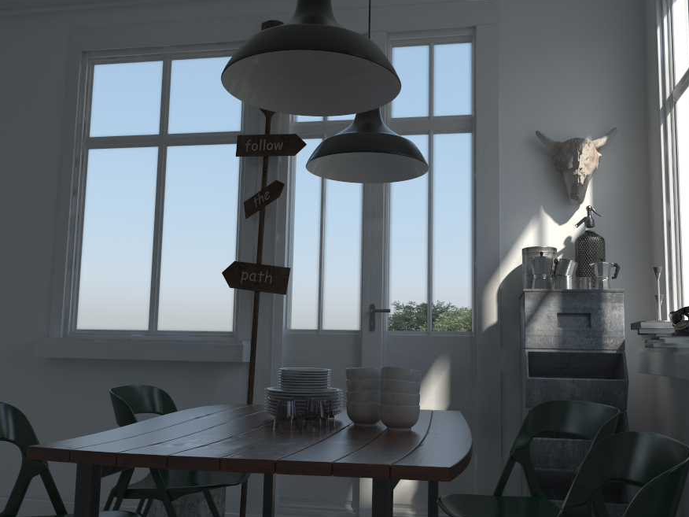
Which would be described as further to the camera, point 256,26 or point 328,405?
point 328,405

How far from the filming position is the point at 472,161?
452cm

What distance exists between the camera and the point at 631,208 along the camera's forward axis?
423cm

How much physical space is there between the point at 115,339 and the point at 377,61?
10.1 ft

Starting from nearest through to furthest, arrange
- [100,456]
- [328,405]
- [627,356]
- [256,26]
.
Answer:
[100,456] < [627,356] < [256,26] < [328,405]

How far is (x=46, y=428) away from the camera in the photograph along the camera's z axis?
15.9 feet

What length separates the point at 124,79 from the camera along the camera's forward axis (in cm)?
513

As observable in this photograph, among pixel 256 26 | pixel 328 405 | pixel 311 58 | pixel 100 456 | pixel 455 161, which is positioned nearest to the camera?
pixel 100 456

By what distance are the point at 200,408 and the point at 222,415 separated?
0.26 meters

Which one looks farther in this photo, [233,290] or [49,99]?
[49,99]

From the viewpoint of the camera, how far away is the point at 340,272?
4.62m

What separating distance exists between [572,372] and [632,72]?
196 centimetres

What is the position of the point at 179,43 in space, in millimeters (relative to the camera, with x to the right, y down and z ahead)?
(-1171, -1527, 4994)

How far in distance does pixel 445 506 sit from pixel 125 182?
337 cm

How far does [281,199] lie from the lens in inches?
185

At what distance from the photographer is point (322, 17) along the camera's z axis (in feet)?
8.10

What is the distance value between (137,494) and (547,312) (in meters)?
2.18

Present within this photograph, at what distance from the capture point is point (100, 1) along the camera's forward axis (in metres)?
5.15

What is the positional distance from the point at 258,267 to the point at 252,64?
78.4 inches

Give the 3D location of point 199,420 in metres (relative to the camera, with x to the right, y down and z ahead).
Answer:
(-0.53, 0.59, 2.55)

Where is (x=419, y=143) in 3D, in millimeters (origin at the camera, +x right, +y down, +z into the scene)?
(498, -761, 4618)

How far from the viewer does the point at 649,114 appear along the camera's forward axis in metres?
4.24

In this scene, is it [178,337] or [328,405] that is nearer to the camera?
[178,337]
